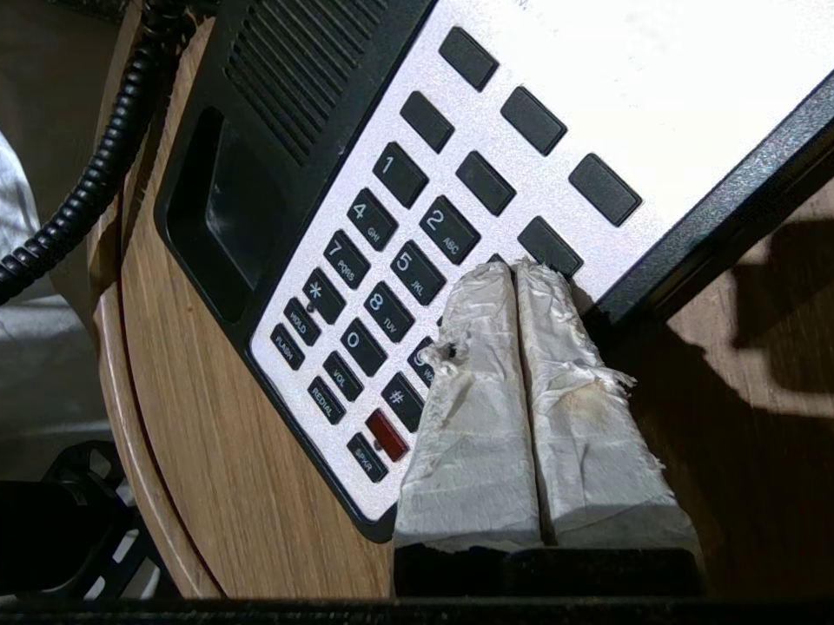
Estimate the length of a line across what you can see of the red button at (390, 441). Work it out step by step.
Actual size ~ 1.5 cm
Edge pixels: (371, 415), (401, 456)
Apparent size = sqrt((401 - 371)**2 + (456 - 415)**2) = 51 px
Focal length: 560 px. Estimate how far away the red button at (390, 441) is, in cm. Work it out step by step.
Depth = focal length * actual size / apparent size = 560 * 1.5 / 51 = 16.5 cm
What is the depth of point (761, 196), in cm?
9.8
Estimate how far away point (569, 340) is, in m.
0.10
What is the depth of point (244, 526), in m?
0.26
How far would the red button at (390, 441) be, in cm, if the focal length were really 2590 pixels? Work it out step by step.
Depth = focal length * actual size / apparent size = 2590 * 1.5 / 51 = 76.2 cm
